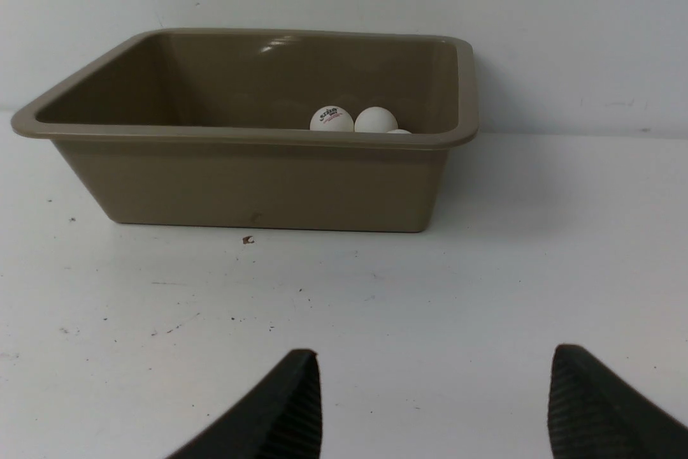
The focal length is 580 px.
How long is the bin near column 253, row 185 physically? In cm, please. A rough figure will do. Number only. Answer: 30
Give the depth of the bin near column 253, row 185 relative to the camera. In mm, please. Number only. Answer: 394
